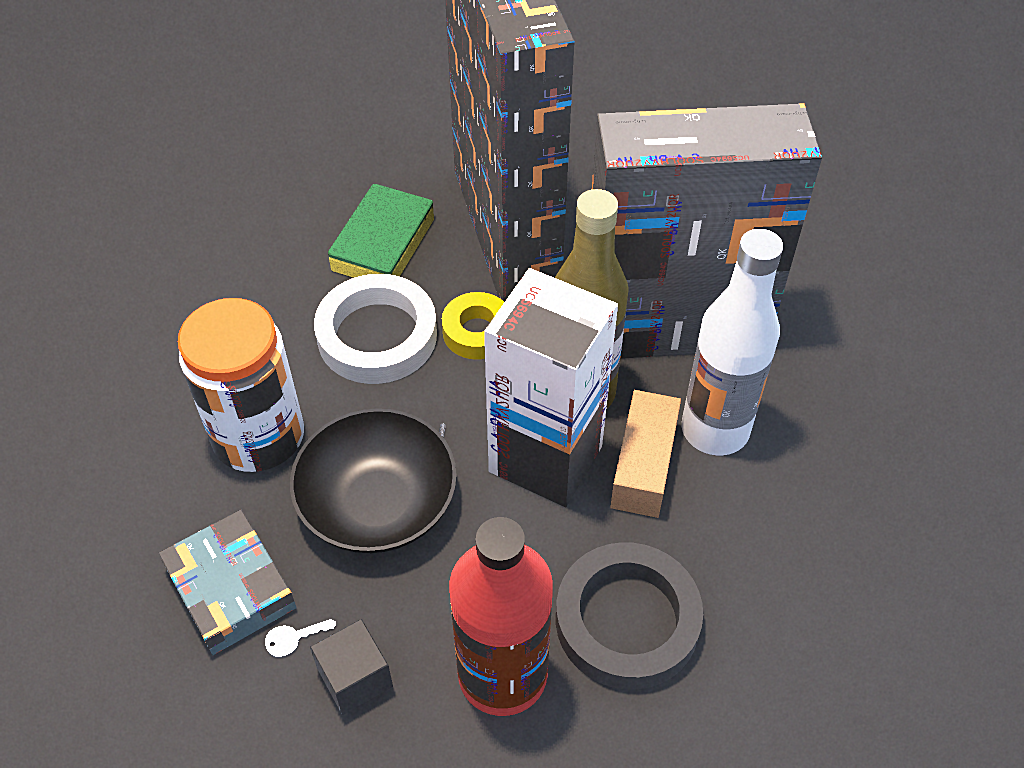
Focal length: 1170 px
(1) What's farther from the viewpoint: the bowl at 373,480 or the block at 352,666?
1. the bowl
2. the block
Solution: 1
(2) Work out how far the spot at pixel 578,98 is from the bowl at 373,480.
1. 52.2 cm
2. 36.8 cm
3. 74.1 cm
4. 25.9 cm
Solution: 1
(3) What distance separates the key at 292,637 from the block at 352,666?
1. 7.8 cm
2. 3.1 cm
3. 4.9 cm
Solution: 1
